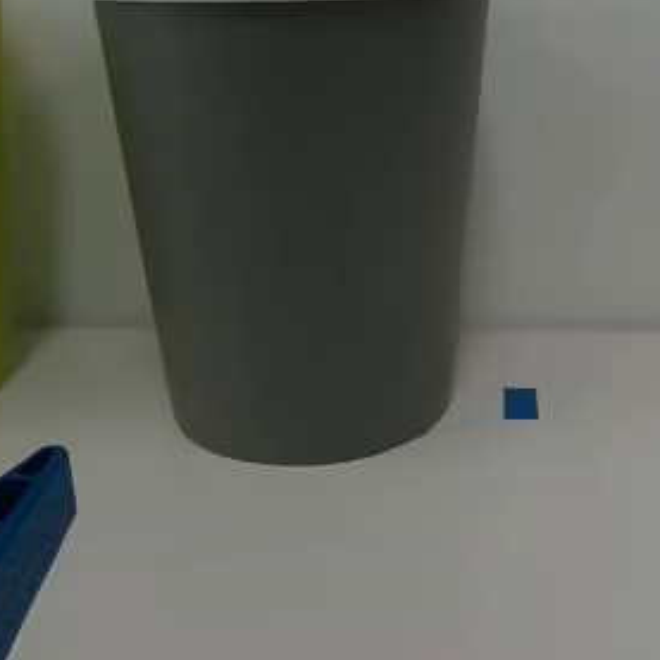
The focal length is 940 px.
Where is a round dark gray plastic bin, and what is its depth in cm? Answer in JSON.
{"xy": [303, 239], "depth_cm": 41.7}
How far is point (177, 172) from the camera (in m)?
0.417
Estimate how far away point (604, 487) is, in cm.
43.6
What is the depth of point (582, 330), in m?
0.623
